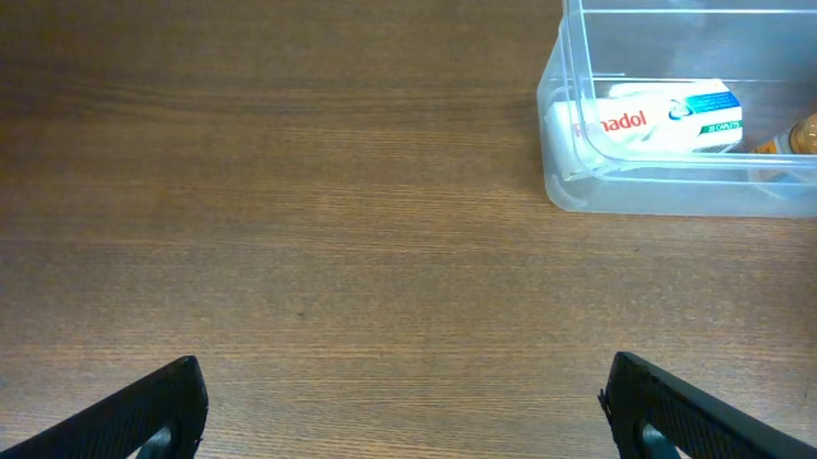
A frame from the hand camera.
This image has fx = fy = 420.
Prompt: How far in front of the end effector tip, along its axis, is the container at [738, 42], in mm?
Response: 280 millimeters

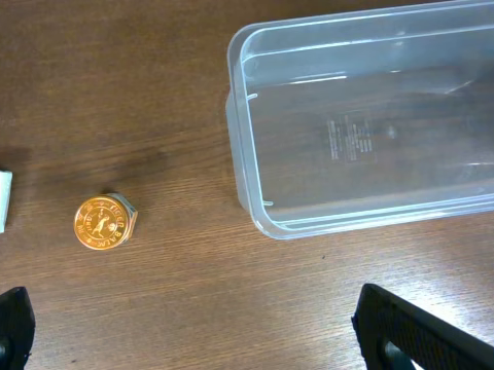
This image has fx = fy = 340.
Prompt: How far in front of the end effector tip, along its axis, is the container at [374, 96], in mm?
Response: 244 millimeters

